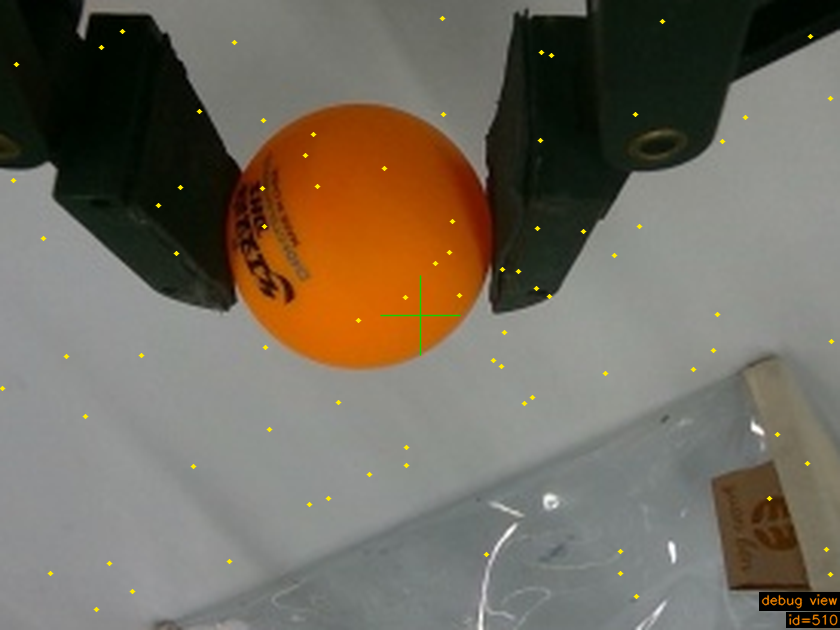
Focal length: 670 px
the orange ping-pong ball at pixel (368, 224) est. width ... 32mm
